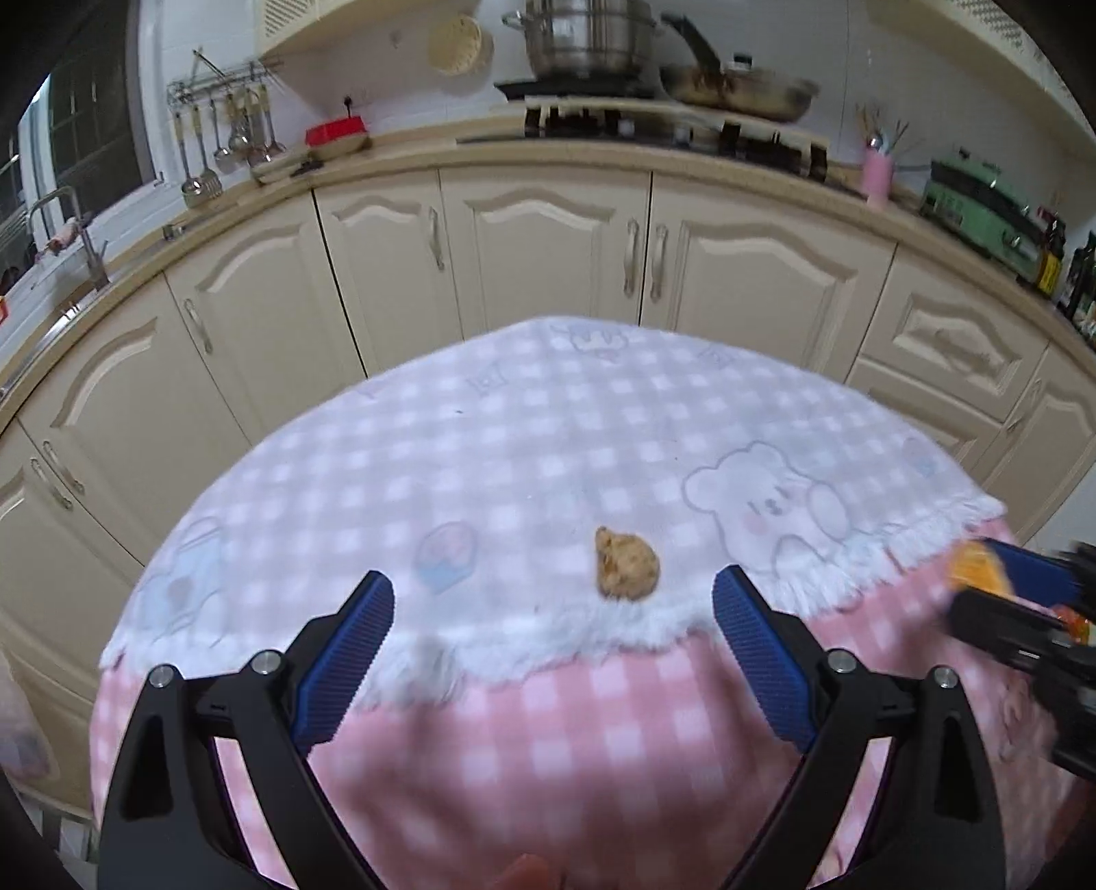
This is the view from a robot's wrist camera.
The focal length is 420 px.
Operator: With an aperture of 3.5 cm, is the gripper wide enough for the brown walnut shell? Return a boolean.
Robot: True
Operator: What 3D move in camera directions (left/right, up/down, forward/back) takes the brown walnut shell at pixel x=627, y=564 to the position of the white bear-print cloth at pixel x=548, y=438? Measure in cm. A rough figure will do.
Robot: 3 cm to the left, then 5 cm up, then 6 cm forward
